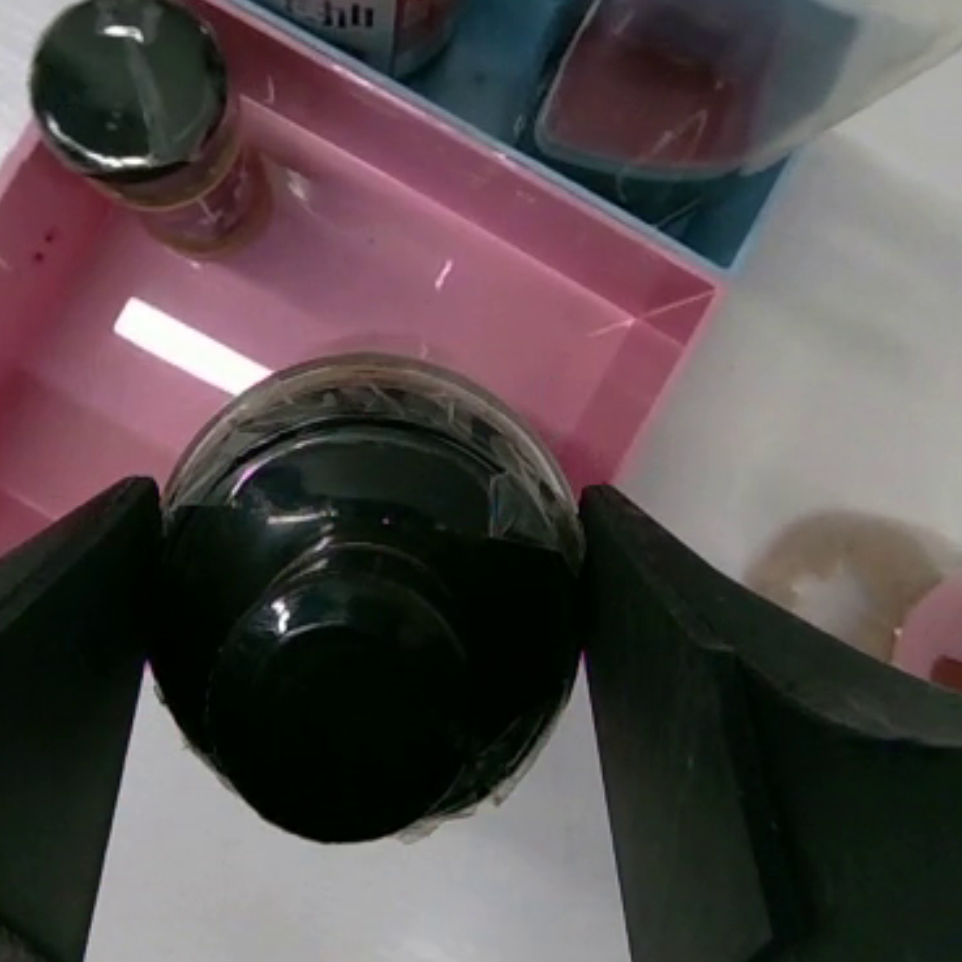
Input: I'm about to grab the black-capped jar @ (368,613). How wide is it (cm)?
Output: 5.1 cm
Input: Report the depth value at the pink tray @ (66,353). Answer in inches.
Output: 12.2 in
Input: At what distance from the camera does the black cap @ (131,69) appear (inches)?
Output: 8.2 in
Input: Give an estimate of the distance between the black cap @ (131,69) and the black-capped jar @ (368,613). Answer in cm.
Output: 14.9 cm
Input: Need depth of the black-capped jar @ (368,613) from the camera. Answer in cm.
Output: 9.8 cm
